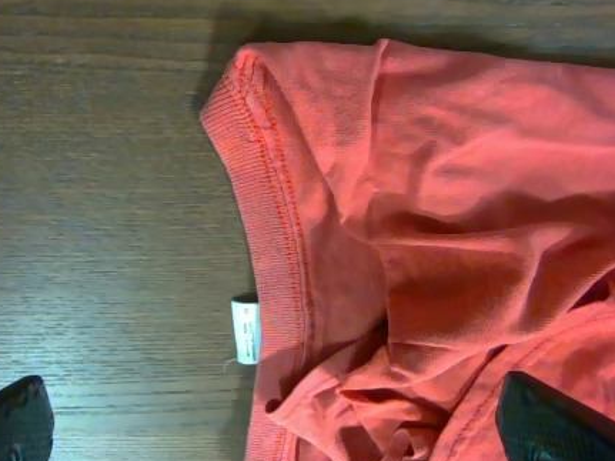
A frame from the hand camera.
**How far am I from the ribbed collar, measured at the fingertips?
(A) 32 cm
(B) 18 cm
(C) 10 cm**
C

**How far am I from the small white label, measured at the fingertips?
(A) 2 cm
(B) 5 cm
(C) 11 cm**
C

